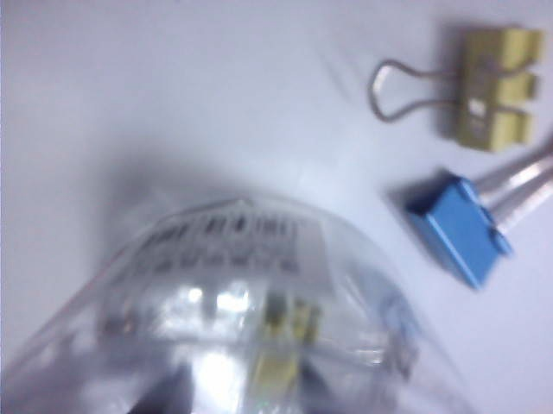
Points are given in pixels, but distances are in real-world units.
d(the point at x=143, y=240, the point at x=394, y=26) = 0.082 metres
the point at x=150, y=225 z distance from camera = 0.106 metres
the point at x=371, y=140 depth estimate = 0.097 metres
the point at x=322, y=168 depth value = 0.100 metres
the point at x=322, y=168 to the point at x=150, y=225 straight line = 0.048 metres
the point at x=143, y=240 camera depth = 0.106 metres
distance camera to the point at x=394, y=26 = 0.088 metres
